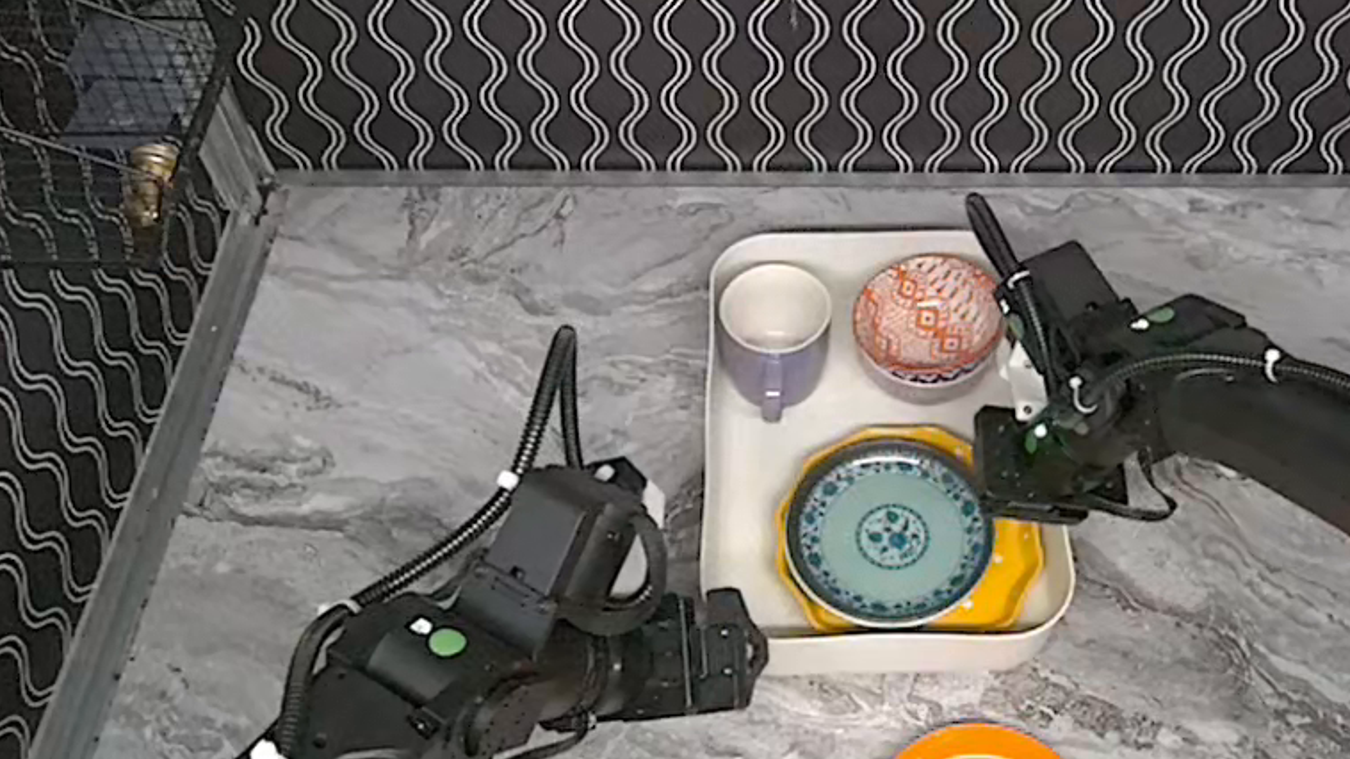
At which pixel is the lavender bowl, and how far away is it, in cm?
(912, 360), 105.7 cm
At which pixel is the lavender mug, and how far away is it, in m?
(775, 316), 1.071 m
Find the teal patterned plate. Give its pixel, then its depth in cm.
(891, 535), 97.0 cm
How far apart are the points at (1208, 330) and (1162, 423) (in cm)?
5.5
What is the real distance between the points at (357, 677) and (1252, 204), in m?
0.92
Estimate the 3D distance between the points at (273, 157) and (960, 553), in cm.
74.9
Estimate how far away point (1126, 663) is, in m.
0.94
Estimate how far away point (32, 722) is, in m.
0.94
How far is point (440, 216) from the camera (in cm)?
119.9
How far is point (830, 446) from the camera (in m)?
1.03
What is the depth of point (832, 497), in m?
0.99
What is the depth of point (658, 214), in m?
1.20
